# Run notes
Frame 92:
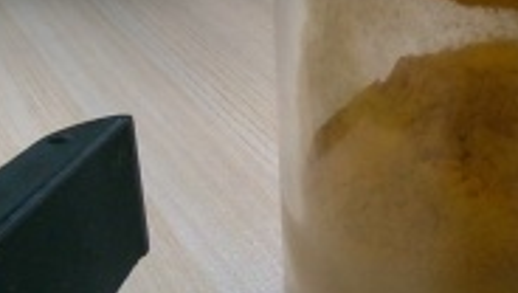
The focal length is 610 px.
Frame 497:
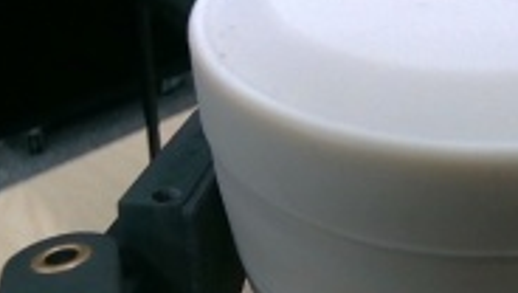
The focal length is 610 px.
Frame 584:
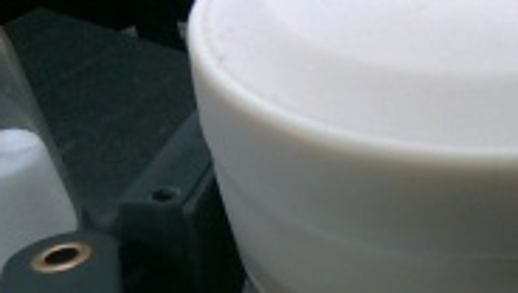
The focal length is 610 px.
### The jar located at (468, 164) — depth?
5.0 cm

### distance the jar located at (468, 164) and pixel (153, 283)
4.7 cm

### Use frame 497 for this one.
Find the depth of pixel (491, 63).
5.7 cm

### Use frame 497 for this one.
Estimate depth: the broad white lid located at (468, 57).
5.8 cm

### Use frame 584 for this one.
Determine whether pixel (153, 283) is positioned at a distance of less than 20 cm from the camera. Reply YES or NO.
YES

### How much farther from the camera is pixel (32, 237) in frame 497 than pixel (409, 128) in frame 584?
46.9 cm

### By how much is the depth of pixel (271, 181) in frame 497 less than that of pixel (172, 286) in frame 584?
2.1 cm

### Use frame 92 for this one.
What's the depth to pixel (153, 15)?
26.7 cm

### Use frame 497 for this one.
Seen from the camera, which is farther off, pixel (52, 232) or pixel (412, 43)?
Pixel (52, 232)

